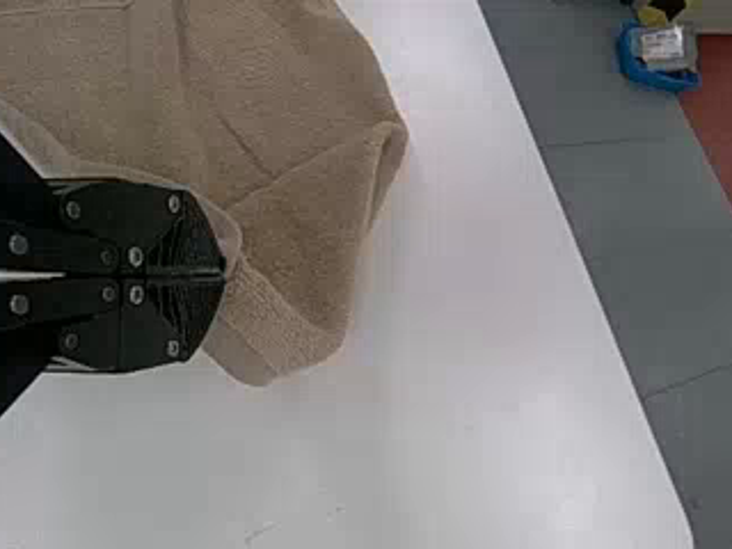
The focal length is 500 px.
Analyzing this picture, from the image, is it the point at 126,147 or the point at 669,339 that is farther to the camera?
the point at 669,339

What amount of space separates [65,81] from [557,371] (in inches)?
16.89

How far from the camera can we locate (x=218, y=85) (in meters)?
0.389

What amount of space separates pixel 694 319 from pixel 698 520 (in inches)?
23.31

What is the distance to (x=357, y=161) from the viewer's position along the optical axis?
36.1cm

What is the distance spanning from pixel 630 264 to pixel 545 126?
0.528 metres

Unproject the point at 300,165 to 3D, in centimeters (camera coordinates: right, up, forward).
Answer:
(-4.8, 8.1, 37.1)

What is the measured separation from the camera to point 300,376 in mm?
342

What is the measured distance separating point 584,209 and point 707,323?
544mm

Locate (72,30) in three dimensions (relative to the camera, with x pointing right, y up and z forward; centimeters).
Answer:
(-21.8, 18.1, 37.5)

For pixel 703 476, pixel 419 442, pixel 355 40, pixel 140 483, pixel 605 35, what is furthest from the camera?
pixel 605 35

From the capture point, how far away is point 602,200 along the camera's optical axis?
5.223 ft

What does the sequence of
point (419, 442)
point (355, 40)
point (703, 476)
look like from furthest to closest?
point (703, 476) → point (355, 40) → point (419, 442)

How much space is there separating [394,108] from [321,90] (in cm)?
6.1

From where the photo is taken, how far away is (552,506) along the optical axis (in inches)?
14.03

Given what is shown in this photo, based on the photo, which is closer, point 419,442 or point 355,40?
point 419,442

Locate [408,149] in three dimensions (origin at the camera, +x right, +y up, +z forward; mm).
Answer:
(37, 108, 430)

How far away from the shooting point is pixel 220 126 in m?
0.380

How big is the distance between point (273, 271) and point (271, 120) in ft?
0.415

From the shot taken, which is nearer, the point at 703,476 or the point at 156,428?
the point at 156,428

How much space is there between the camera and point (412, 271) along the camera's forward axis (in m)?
0.392

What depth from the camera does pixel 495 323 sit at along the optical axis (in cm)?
39.5

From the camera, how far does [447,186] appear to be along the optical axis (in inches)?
16.85
